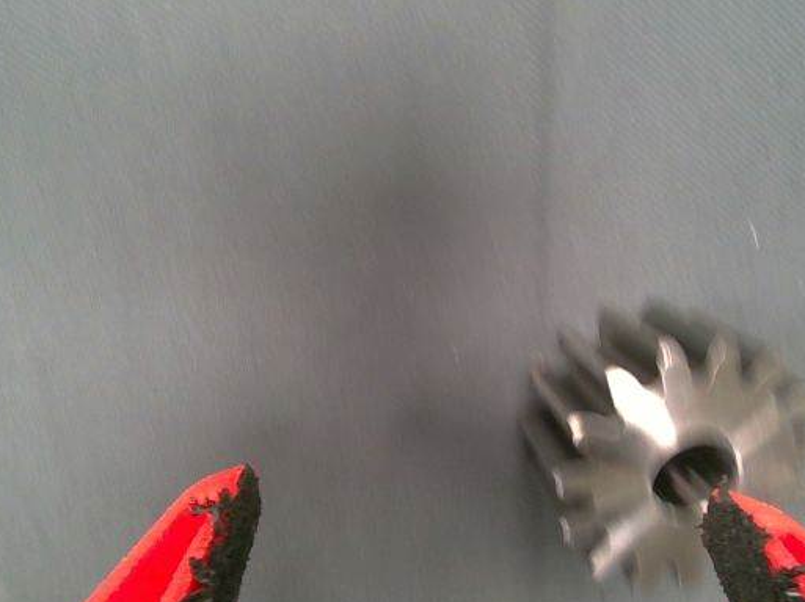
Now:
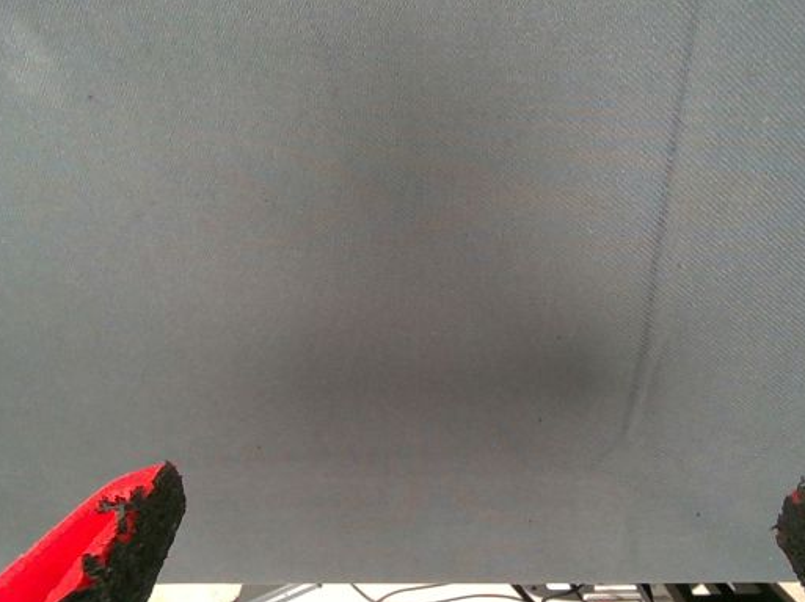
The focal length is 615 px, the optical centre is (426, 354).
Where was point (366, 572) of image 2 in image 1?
out of view
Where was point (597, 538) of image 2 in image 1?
out of view
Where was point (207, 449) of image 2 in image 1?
out of view
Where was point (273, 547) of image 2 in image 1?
out of view
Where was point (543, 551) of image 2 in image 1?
out of view
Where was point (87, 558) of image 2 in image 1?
on the gripper
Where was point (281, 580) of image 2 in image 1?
out of view
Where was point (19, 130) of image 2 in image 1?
out of view
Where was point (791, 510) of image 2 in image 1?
on the gripper
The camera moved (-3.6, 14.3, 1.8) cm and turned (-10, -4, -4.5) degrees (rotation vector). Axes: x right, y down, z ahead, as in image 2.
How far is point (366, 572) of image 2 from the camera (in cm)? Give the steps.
In image 1: out of view, so can't triangulate
Estimated depth ≈ 24.2 cm
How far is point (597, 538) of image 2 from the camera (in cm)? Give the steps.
In image 1: out of view, so can't triangulate
Estimated depth ≈ 23.4 cm
